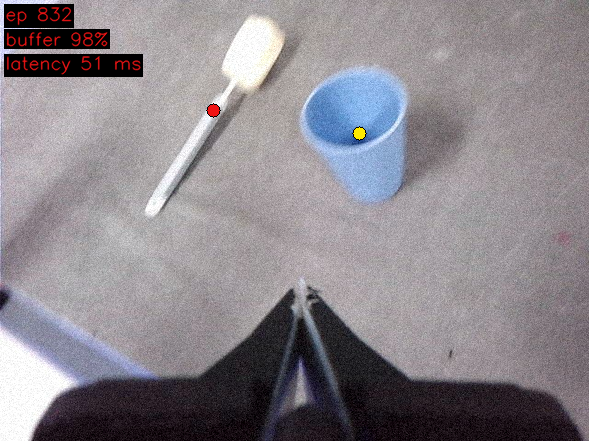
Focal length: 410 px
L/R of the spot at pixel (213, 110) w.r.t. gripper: Left
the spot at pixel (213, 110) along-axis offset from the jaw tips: 41 cm
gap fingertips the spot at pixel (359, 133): 30 cm
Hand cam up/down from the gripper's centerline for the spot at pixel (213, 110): Up
